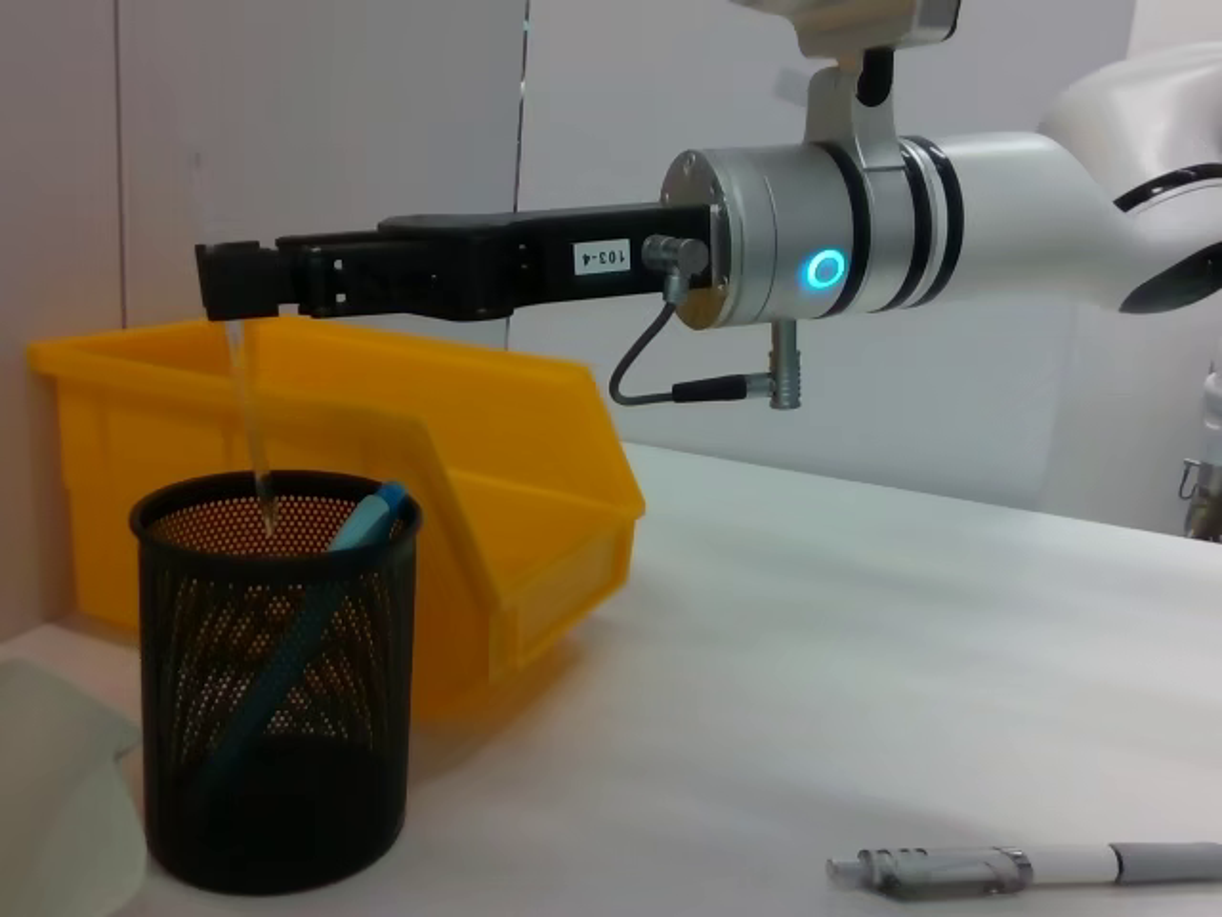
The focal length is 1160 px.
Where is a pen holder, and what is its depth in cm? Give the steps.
Pixel: (277, 765)
Endpoints: (142, 682), (409, 682)
Size in pixels = 409 - 142 = 267 px
Physical size: about 7.5 cm
Distance from the camera = focal length * physical size / size in pixels = 1160 * 7.5 / 267 = 32.6 cm
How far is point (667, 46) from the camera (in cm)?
81.2
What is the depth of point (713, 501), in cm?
76.1
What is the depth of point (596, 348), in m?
0.887
